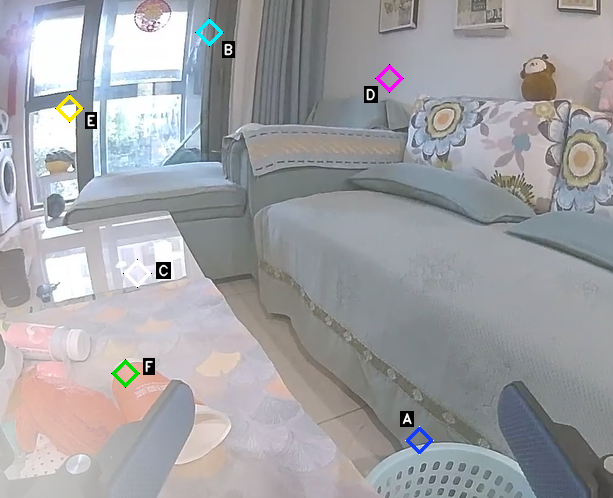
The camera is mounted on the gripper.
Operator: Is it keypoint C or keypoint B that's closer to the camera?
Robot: keypoint C
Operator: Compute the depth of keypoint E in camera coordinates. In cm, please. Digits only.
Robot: 292.1
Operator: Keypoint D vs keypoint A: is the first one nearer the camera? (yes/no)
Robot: No.
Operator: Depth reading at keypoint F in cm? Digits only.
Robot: 32.4
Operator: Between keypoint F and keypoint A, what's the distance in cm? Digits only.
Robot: 58.2
